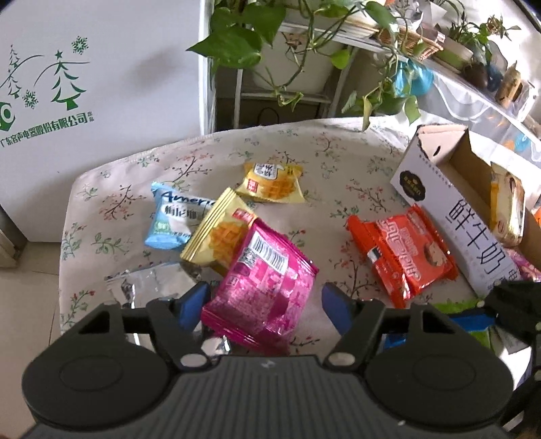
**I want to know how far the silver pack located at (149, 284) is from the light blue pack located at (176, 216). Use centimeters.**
5.6 cm

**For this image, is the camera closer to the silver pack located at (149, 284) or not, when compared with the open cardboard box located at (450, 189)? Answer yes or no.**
yes

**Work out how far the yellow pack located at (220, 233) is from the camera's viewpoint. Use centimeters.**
17.9 cm

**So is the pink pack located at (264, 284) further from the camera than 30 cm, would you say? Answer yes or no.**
no

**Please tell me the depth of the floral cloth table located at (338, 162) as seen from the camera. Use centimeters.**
32.1 cm

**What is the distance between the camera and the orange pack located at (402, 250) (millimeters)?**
200 mm

